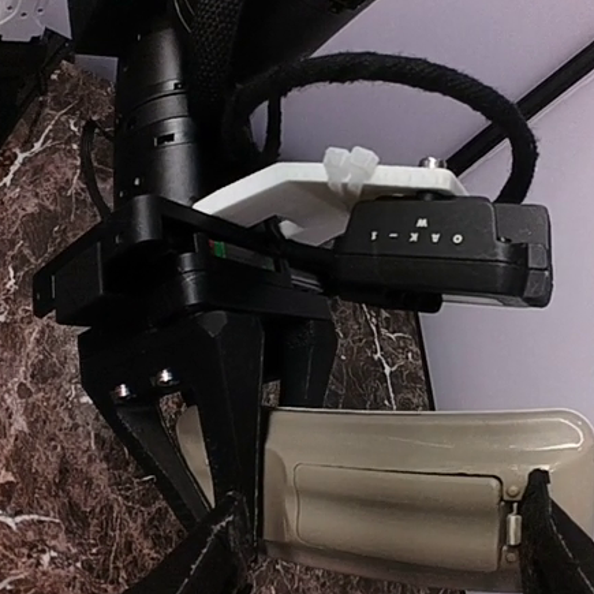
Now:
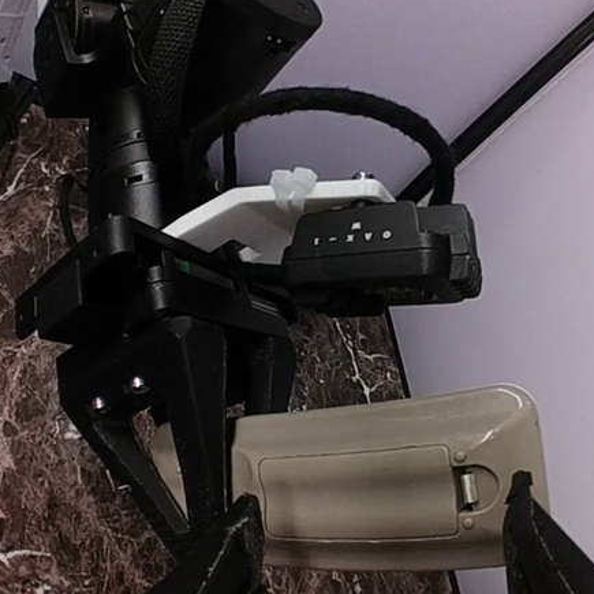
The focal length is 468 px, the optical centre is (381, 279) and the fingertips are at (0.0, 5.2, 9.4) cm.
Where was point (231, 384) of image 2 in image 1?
[267, 374]
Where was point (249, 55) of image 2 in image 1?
[310, 8]
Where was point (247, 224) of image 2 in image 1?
[293, 201]
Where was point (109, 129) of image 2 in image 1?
[142, 77]
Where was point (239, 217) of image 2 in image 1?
[284, 195]
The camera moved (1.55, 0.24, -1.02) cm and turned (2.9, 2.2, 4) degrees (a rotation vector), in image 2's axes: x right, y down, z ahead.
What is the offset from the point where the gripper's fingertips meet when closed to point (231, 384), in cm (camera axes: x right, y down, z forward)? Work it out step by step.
Match in image 1: (267, 374)
Lens distortion: too large to triangulate
Depth by eye ≈ 16.6 cm
Right of the camera ≈ -5.6 cm
Down from the camera ≈ 3.9 cm
Offset = (right, down, depth) - fingertips = (-5.6, 3.9, 16.6) - (0.0, 5.2, 9.4) = (-5.6, -1.3, 7.2) cm
Between the fingers? no
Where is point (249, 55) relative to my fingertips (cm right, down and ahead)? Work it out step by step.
Match in image 1: (310, 8)
Lens distortion: too large to triangulate
Depth by eye ≈ 14.6 cm
Right of the camera ≈ -4.6 cm
Down from the camera ≈ -7.8 cm
Offset = (right, down, depth) - fingertips = (-4.6, -7.8, 14.6) - (0.0, 5.2, 9.4) = (-4.6, -13.0, 5.2) cm
Between the fingers? no
